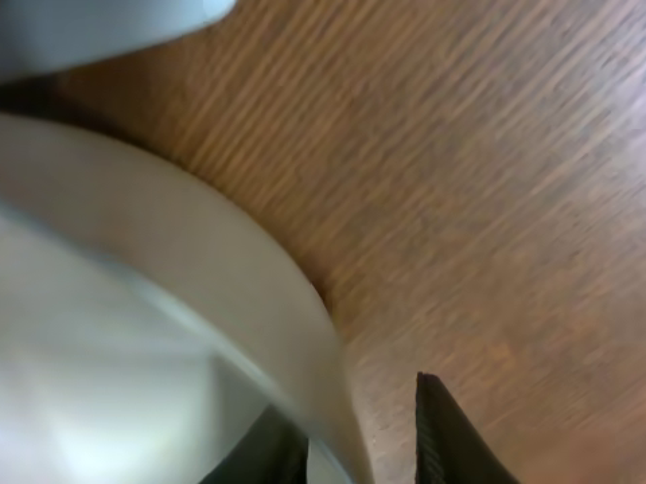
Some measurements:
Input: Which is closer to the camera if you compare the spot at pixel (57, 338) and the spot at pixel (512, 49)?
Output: spot at pixel (512, 49)
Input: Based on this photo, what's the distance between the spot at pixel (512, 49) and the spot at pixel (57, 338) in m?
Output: 0.145
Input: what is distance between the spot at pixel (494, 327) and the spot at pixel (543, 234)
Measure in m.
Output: 0.031
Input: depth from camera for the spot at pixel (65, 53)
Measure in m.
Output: 0.107
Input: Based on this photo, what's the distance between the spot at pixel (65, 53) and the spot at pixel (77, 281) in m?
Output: 0.059
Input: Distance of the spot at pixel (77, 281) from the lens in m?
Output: 0.125
